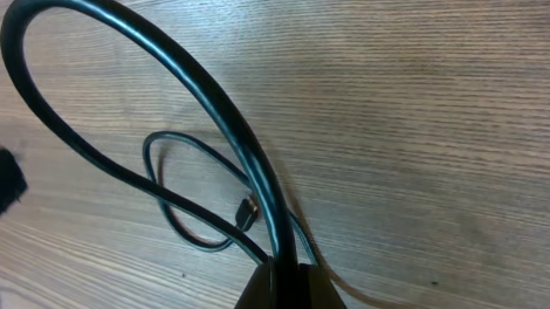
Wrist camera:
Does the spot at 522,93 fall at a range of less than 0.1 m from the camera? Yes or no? no
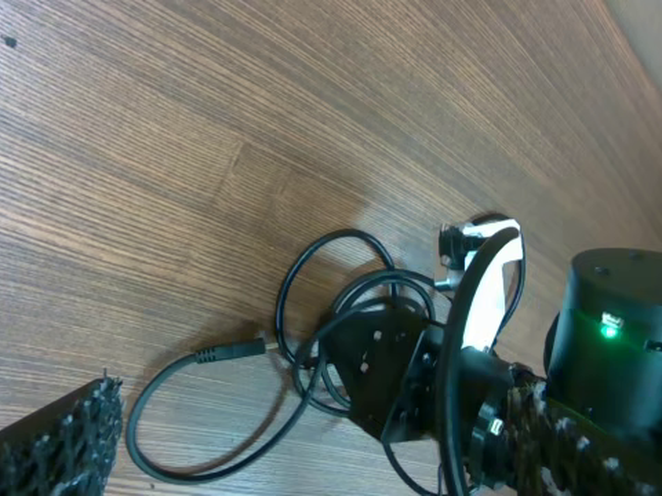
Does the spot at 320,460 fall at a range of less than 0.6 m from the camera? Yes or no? yes
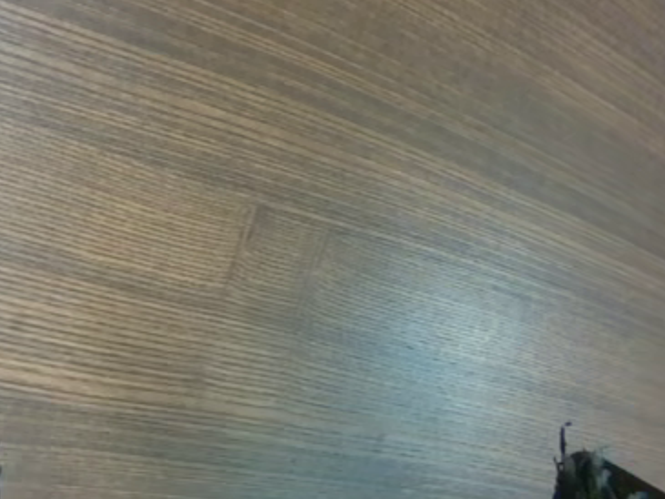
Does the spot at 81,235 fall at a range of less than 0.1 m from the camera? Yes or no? no
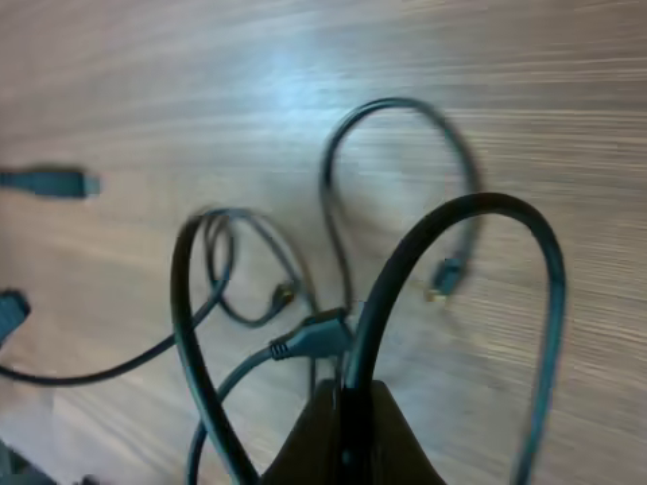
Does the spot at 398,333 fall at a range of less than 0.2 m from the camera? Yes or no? no
